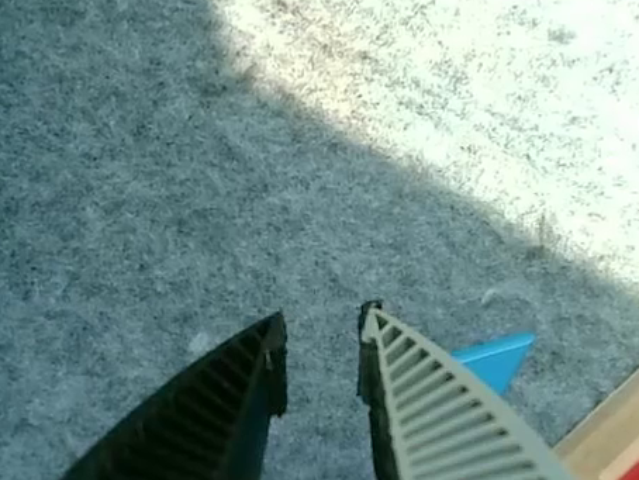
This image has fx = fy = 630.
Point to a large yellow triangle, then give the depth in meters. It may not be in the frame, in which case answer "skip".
skip
Find the real distance, not the image one, between the spot at pixel x=538, y=82 and the spot at pixel x=26, y=283. Use a full sentence.
From the spot at pixel x=538, y=82 to the spot at pixel x=26, y=283 it is 0.154 metres.
At which pixel can you see the light blue triangle, and how far away, in meters? It may not be in the frame, in which case answer "skip".
x=491, y=359, 0.173 metres
